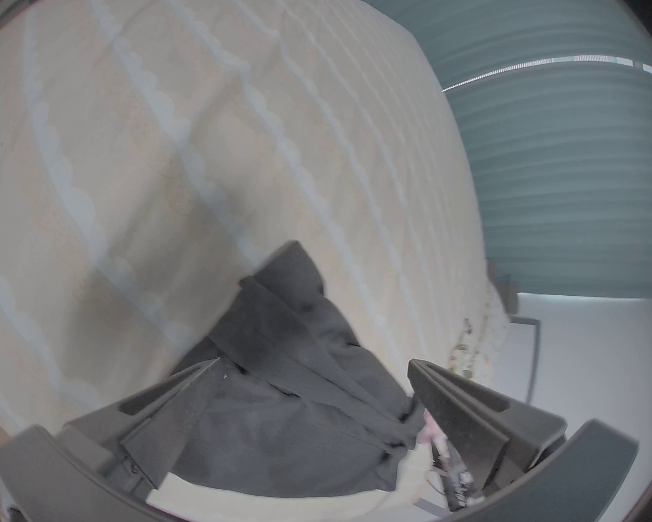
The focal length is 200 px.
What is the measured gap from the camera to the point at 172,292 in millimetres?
103

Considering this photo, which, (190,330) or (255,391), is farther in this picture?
(255,391)

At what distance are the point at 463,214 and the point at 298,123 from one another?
0.70 m

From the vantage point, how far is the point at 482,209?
49.68 inches

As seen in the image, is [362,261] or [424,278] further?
[424,278]

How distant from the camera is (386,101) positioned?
28.5 cm

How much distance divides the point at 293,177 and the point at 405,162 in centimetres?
23.8

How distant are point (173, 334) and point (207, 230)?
0.07 metres

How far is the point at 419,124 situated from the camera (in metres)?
0.38

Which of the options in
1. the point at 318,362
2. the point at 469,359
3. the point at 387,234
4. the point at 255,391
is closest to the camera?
the point at 255,391

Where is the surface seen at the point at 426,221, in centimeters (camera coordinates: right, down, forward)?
(19.4, -7.7, 36.3)

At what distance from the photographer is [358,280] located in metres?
0.22

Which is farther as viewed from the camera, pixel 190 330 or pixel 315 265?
pixel 315 265

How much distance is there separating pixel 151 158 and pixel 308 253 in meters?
0.14

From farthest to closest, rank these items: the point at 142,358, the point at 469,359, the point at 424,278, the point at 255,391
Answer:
the point at 469,359 → the point at 424,278 → the point at 255,391 → the point at 142,358

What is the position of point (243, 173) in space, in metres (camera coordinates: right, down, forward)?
(-0.059, -0.065, 0.134)

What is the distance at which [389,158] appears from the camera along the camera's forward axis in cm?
27.2

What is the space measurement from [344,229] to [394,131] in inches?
8.77

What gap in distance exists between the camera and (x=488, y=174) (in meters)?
1.08

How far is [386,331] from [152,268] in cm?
27.3

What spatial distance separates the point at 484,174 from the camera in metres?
1.10

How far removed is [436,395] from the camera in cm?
6.5

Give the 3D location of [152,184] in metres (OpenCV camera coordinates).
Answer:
(-0.104, -0.048, 0.093)
